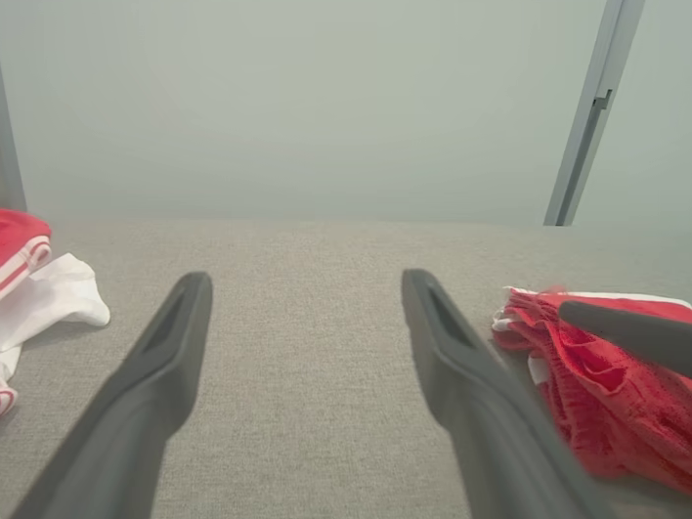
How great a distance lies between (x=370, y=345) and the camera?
336 millimetres

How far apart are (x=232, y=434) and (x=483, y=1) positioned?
0.75m

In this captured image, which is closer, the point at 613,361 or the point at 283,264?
the point at 613,361

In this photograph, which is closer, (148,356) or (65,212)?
(148,356)

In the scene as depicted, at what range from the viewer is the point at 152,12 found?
67.8 centimetres

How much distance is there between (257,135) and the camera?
0.79m

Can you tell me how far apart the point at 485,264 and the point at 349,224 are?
15.4cm

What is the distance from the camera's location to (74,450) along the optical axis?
6.2 centimetres

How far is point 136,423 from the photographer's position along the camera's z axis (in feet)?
0.23

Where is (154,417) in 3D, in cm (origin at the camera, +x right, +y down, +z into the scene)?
(-3.0, 2.5, 7.4)

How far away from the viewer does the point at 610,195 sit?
37.48 inches

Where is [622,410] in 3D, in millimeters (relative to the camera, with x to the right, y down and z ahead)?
(132, 72, 238)

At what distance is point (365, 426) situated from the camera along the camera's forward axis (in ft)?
0.90

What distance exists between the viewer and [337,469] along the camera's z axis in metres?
0.25

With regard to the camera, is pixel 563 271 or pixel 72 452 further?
pixel 563 271

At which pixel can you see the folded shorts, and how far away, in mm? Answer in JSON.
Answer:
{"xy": [618, 404], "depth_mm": 238}

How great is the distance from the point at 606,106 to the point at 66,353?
0.91 metres

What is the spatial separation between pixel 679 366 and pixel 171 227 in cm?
43.8
